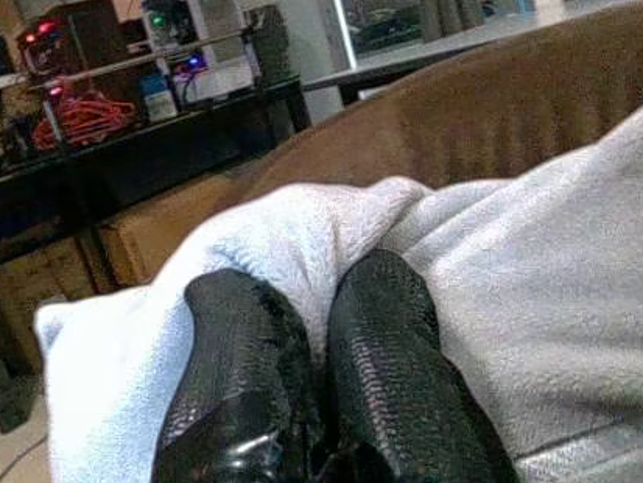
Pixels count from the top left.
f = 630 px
[request] Compare the depth of the point at (578,423) and the point at (548,175); which is closer to the camera? Answer in a sentence.
[reply] For the point at (578,423) versus the point at (548,175), closer to the camera is the point at (578,423).
[request] Compare the depth of the point at (446,83) and the point at (284,204); which is closer to the camera? Answer in a sentence.
[reply] For the point at (446,83) versus the point at (284,204), closer to the camera is the point at (284,204).
[request] Compare the depth of the point at (615,186) and the point at (366,433); which is closer to the camera? Answer in a sentence.
[reply] For the point at (615,186) versus the point at (366,433), closer to the camera is the point at (366,433).
[request] what is distance of the point at (329,338) to the camera
Measure in mm. Answer in a sentence.
[reply] Seen from the camera, the point at (329,338) lies at a depth of 83 millimetres.
[request] Straight-line distance, the point at (329,338) to the point at (548,175)? Measure in mm. Answer in a sentence.
[reply] The 3D distance between the point at (329,338) and the point at (548,175) comes to 51 millimetres.
[request] How far is the point at (366,433) located from the point at (615,186)? Measure in mm. Answer in a sentence.
[reply] The 3D distance between the point at (366,433) and the point at (615,186) comes to 59 millimetres.
